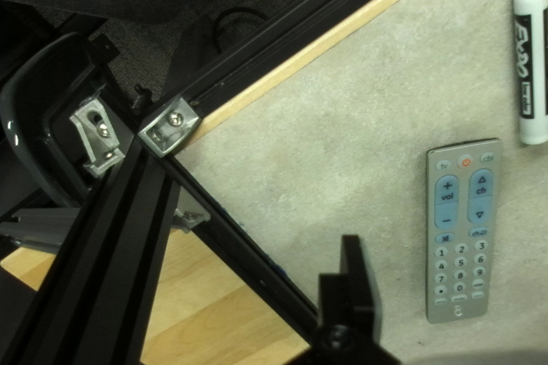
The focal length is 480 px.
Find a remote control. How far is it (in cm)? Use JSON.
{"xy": [462, 162], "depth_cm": 30.8}
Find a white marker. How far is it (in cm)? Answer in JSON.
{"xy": [534, 73], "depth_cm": 27.9}
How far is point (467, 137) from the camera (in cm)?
31.8
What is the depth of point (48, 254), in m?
0.34
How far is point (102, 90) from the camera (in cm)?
26.8
